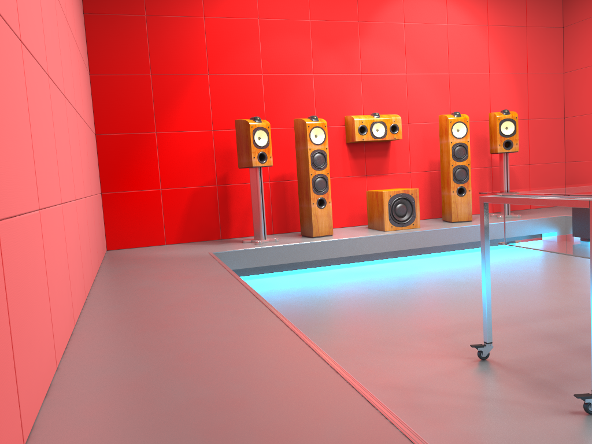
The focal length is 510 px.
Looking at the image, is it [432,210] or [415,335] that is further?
[432,210]

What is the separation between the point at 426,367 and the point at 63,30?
7.99ft

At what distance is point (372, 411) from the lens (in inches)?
47.0

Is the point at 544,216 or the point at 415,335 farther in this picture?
the point at 544,216

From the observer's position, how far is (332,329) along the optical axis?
104 inches

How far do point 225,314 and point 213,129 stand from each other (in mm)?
2840

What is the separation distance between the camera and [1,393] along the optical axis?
3.25 feet

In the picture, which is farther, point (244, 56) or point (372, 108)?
point (372, 108)

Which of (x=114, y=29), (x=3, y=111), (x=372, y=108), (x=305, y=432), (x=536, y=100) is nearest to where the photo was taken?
(x=305, y=432)

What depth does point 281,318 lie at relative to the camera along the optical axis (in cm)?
200

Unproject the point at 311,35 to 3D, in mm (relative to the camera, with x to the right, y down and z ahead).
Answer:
(151, -1771, 4870)

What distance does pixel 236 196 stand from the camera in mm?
4763

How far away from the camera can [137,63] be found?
4.42 meters

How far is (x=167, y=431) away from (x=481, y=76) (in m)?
5.27

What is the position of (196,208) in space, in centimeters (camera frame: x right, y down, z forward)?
(-91, -12, 466)

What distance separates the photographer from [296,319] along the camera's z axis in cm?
288

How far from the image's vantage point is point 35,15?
1811 millimetres

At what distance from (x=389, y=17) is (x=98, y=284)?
3818mm

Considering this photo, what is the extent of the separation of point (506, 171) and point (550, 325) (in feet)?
9.34

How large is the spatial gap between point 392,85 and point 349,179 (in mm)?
1046

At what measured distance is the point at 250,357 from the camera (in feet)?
5.25

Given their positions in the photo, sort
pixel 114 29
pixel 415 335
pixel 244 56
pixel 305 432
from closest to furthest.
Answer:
pixel 305 432 < pixel 415 335 < pixel 114 29 < pixel 244 56

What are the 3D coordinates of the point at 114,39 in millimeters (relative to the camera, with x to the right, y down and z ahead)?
(-1539, -1549, 4354)
